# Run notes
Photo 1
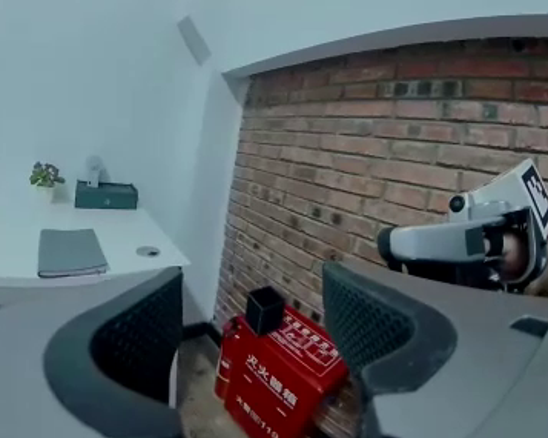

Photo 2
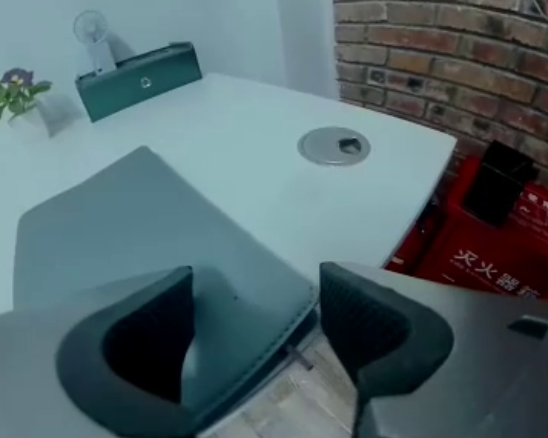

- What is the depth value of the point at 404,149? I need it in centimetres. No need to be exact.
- Approximately 19 cm
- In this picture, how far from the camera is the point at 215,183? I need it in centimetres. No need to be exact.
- Approximately 18 cm
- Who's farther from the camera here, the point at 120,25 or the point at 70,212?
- The point at 120,25
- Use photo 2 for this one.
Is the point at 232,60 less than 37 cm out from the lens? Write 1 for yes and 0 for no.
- 0
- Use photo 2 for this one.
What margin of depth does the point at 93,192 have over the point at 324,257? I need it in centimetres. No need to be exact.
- Approximately 3 cm
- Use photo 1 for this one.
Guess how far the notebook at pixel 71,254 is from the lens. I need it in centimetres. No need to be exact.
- Approximately 44 cm
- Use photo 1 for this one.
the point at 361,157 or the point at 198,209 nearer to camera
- The point at 361,157
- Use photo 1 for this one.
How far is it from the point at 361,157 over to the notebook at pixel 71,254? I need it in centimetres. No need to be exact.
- Approximately 80 cm
